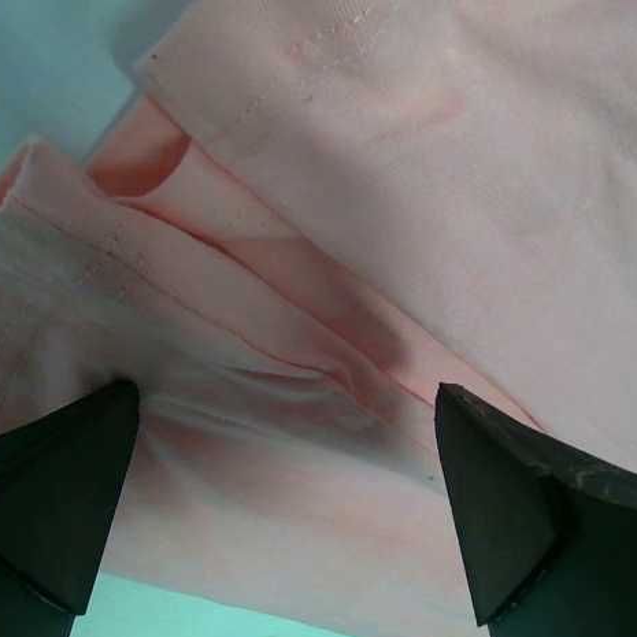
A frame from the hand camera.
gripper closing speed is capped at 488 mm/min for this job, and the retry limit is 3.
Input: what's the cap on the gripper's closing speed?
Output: the closing speed is capped at 488 mm/min.
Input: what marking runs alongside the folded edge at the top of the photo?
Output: there are lines of stitching running along it.
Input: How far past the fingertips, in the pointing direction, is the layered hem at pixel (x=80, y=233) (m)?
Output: 0.005 m.
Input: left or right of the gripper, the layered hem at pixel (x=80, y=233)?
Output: Left, no doubt.
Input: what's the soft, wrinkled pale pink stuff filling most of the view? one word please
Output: fabric
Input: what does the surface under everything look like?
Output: it's a plain, pale blue-green surface.
